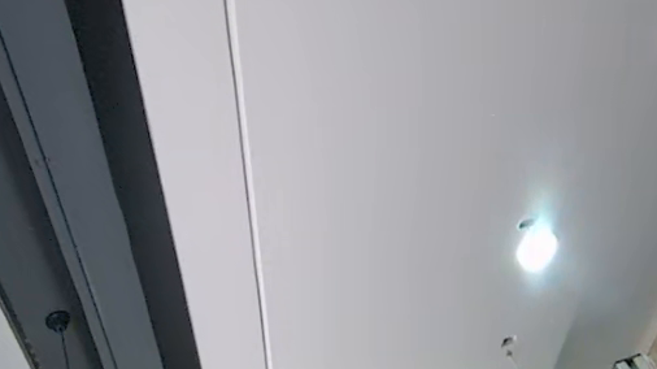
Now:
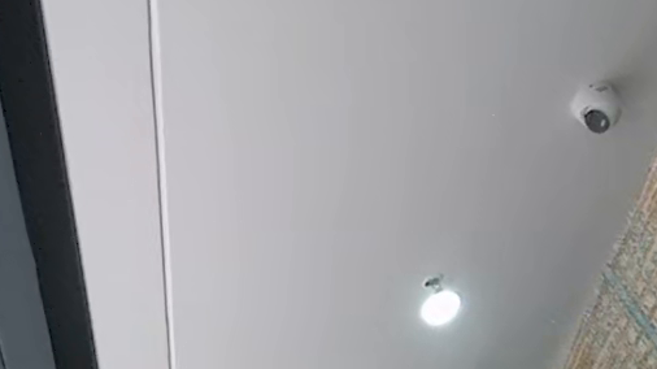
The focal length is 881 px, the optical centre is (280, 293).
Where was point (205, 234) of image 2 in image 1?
[291, 188]
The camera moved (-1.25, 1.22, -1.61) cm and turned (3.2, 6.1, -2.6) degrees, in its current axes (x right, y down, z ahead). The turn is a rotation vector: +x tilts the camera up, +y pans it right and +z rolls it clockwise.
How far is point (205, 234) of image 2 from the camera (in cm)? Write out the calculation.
In image 1: (291, 188)
Lens distortion: small
Without the rotation = (291, 188) rotated by (-3.2, -6.1, 2.6) degrees = (201, 236)
Shift in x = 201 - 205 = -4 px, too small to triangulate
Depth by eye: about 224.4 cm
